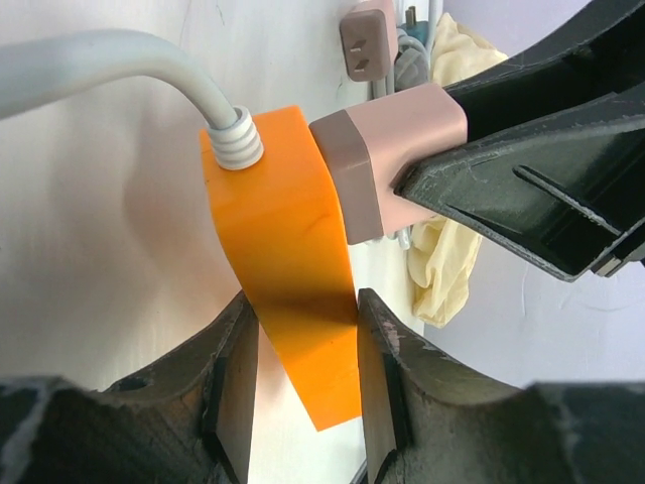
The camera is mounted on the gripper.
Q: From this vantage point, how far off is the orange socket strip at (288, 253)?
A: 11.2 cm from the camera.
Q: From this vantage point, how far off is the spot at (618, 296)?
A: 61.8 cm from the camera.
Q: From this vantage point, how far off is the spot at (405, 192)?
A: 13.1 cm from the camera.
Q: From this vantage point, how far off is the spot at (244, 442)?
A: 10.4 cm from the camera.
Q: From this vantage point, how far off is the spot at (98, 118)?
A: 12.2 cm from the camera.
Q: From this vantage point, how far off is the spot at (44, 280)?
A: 11.1 cm from the camera.
